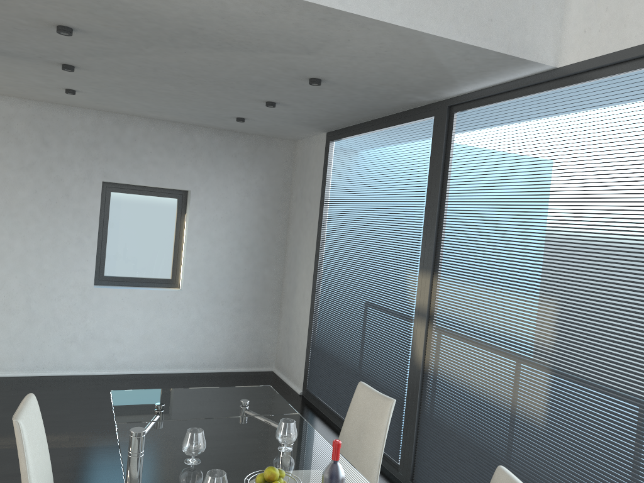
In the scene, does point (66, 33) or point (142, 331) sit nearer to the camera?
point (66, 33)

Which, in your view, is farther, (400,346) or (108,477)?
(400,346)

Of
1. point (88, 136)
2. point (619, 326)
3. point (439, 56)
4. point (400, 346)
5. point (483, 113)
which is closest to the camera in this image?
point (619, 326)

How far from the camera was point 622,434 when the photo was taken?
2.43 m

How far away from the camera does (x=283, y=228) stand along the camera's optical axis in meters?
6.51

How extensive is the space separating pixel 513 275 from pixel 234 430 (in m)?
1.70

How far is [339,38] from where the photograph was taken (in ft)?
9.10

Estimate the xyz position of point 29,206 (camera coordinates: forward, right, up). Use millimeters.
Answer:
(5446, -2859, 341)

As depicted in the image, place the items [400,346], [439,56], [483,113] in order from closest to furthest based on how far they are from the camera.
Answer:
[439,56]
[483,113]
[400,346]

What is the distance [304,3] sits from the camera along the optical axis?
93.6 inches

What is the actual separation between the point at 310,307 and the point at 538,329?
3064 mm

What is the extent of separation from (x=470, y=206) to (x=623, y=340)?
132 cm

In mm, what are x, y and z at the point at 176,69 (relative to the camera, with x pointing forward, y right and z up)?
(3696, -965, 1140)

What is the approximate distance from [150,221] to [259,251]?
1242mm

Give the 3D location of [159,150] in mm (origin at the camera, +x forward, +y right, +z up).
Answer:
(5895, -1718, 961)

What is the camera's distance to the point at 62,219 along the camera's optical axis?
557 centimetres

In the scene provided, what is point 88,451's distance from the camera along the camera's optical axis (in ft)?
13.0

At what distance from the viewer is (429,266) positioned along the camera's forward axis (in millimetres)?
3848

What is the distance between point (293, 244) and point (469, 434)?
3.38m

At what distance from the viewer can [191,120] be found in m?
5.70

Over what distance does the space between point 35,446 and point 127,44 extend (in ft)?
7.29

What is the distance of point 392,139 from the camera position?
4435 mm

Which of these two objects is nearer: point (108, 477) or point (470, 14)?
point (470, 14)
